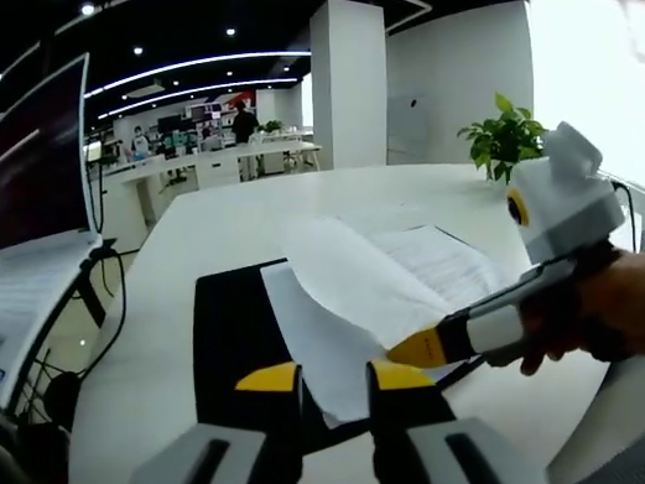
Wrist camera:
Question: between the white column at 349,86 and the potted plant at 503,139 which is further from camera
Answer: the white column

Question: Distance of pixel 160,212 from the lens, in m?
Answer: 2.93 meters from the camera.

Question: camera to pixel 467,213 distance pls
Use m.
Answer: That's 0.62 meters.

Question: Let me check the distance from the white column at 349,86 to the potted plant at 503,139. Use m.
Answer: Best guess: 2.35 meters.

Question: how far is pixel 467,213 from pixel 160,212 in real life
Use m.
Answer: Straight line: 3.43 meters.

